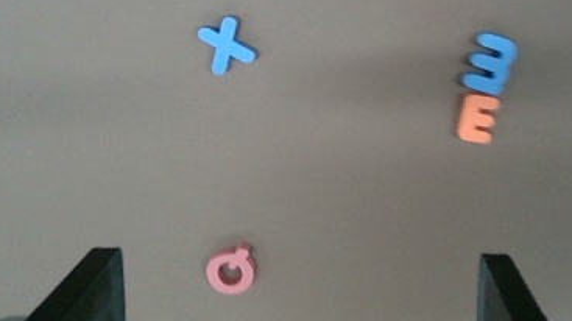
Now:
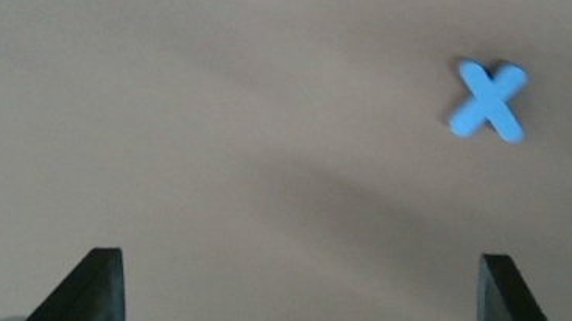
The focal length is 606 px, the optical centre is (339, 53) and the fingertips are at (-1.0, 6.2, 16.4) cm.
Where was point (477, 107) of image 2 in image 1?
[220, 53]
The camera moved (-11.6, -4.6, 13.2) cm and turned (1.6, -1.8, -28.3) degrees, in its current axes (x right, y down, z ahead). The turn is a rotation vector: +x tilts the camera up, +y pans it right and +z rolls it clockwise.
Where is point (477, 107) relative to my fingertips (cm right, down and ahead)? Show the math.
Same point in image 1: (220, 53)
Lens distortion: small
With the camera's turn undone = (220, 53) rotated by (-1.6, 1.8, 28.3) degrees = (249, 18)
Shift in x = 249 - 477 = -228 px
Pixels from centre = 249 - 339 = -90 px
Depth = (focal length * move right - pixels from centre * move ahead) / shift = (606 * (-11.6) - (-90) * 13.2) / (-228) = (-7029.6 - (-1188)) / (-228) = -5841.6 / (-228) = 25.6 cm
Right of the camera = (x - centre x) * depth / focal length = (477 - 339) * 25.6 / 606 = 5.8 cm
Down from the camera = (y - centre y) * depth / focal length = (107 - 53) * 25.6 / 606 = 2.3 cm
Offset = (right, down, depth) - fingertips = (5.8, 2.3, 25.6) - (-1.0, 6.2, 16.4) = (6.8, -3.9, 9.2) cm
Between the fingers? no
